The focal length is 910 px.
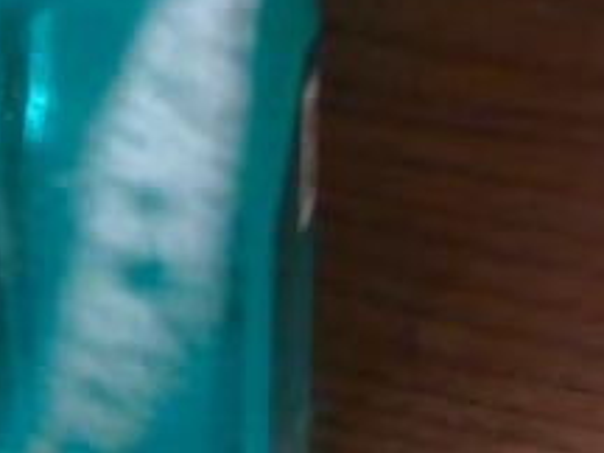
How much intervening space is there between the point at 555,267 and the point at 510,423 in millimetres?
18

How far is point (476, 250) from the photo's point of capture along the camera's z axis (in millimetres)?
99

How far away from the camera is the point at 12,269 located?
0.065 meters

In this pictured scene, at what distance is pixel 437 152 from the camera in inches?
3.80

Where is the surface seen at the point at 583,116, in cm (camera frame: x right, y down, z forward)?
(2.5, -1.0, 9.6)

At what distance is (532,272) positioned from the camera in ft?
0.325

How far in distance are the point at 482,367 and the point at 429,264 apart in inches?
0.50

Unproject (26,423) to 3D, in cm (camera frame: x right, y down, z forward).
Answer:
(-2.0, 1.4, 6.2)

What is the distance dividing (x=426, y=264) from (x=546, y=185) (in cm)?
1.3

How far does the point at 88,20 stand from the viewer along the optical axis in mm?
71

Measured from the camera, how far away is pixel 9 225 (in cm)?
6.5

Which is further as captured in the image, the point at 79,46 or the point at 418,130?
the point at 418,130

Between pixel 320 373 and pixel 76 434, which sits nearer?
pixel 76 434

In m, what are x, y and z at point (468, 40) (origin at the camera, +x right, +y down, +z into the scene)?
(0.015, -0.017, 0.094)

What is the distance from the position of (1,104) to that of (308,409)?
51 millimetres

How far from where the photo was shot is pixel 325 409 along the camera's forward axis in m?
0.103

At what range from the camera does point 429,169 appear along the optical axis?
0.318 ft

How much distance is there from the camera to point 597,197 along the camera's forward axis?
0.097 metres

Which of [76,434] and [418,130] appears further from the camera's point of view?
[418,130]
